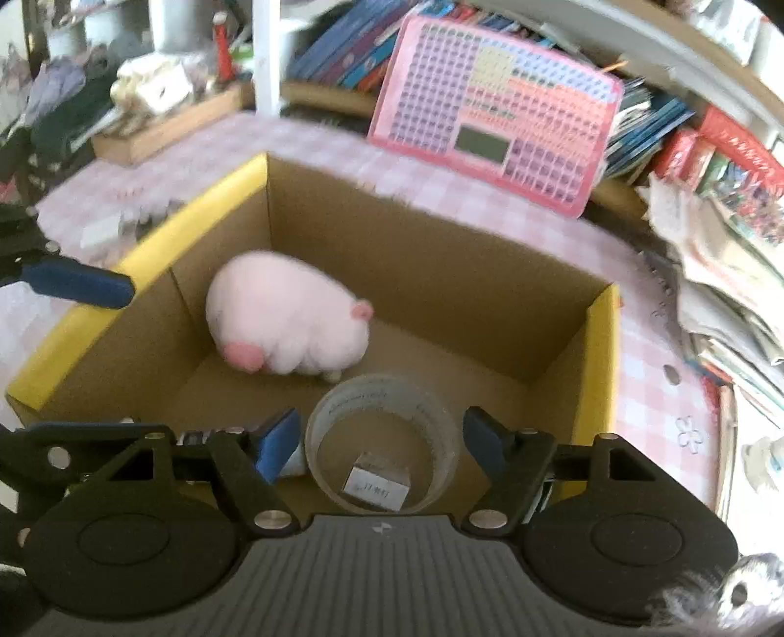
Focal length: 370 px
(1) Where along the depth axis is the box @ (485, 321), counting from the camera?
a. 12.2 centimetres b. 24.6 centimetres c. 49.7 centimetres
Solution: b.
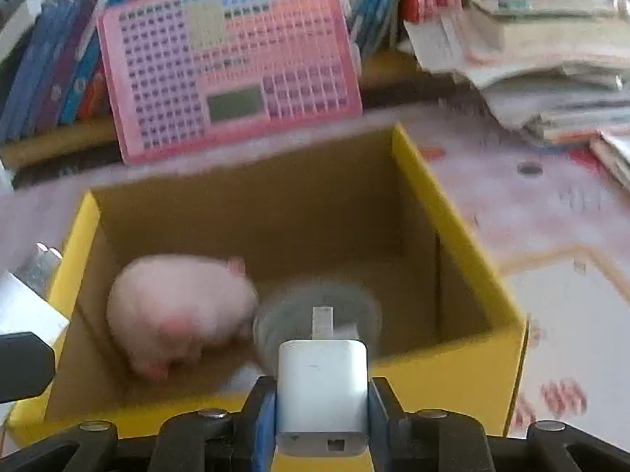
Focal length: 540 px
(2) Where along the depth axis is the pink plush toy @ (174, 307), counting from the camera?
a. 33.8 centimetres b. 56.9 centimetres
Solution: a.
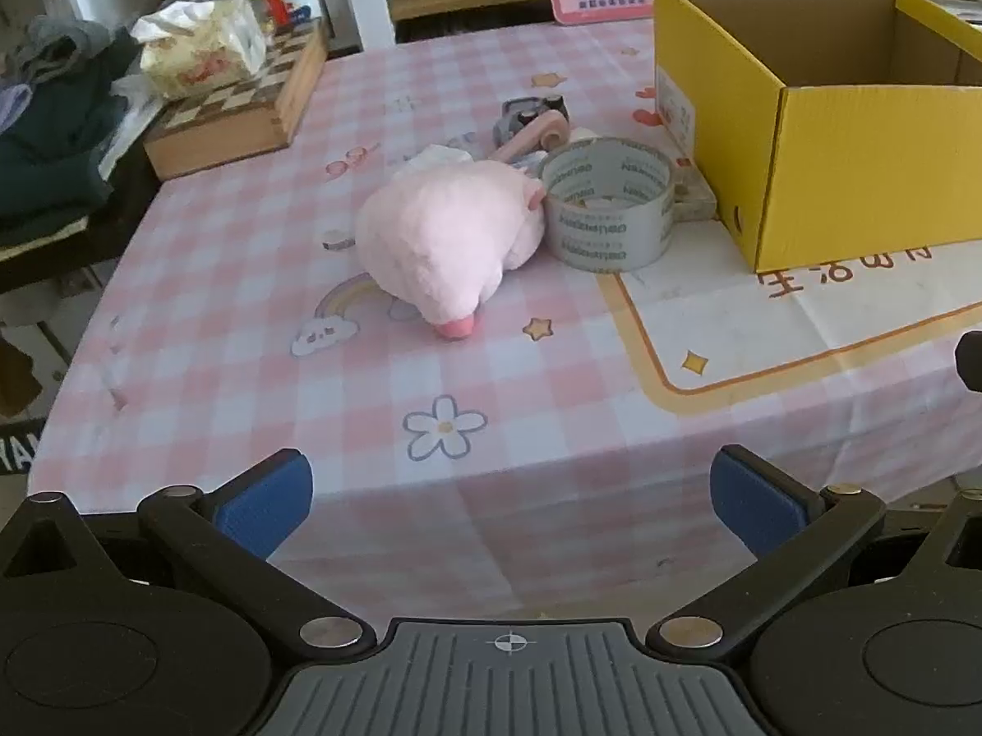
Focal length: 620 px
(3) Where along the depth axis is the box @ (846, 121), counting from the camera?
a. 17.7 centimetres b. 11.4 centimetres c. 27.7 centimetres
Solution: c.
